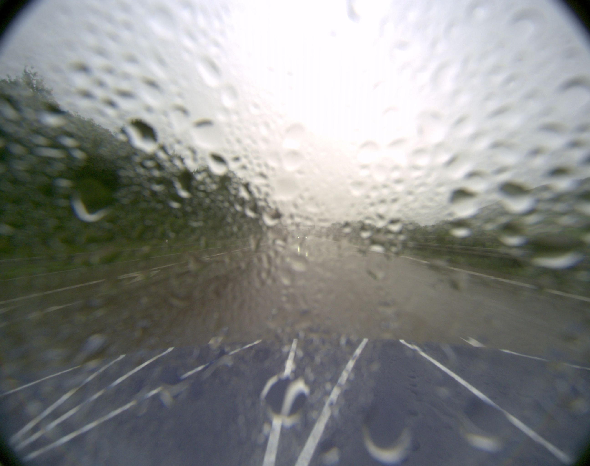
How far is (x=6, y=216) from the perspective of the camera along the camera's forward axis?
14.1 metres

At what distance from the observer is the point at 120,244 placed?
19.2 m

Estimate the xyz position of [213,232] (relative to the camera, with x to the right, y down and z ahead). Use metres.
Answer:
(-15.29, -0.58, 38.25)

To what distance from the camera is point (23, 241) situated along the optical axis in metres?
13.1

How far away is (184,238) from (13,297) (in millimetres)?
24197

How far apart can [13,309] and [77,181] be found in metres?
25.9

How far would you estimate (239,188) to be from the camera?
62.6 m

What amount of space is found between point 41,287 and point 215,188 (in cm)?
4697

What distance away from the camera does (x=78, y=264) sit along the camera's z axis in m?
12.2

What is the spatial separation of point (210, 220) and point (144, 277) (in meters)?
40.6

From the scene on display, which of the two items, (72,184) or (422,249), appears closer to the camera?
(422,249)

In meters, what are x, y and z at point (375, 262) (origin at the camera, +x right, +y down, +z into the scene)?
(4.01, 1.37, 10.40)

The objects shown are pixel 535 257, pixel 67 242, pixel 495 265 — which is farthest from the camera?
pixel 67 242

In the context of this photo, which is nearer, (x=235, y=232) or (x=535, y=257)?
(x=535, y=257)

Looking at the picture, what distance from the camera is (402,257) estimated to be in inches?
470

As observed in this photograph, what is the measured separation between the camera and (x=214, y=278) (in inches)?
316

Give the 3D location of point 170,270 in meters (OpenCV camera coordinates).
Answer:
(-6.20, 1.74, 10.19)

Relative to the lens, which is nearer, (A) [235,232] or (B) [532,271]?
(B) [532,271]

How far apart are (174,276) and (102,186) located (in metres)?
32.2

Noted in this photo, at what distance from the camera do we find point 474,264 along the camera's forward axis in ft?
27.5

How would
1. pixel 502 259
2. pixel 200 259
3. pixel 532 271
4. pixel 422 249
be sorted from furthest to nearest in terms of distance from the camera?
pixel 200 259 → pixel 422 249 → pixel 502 259 → pixel 532 271

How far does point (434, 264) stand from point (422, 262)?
0.81m

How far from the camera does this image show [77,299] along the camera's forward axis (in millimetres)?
5929
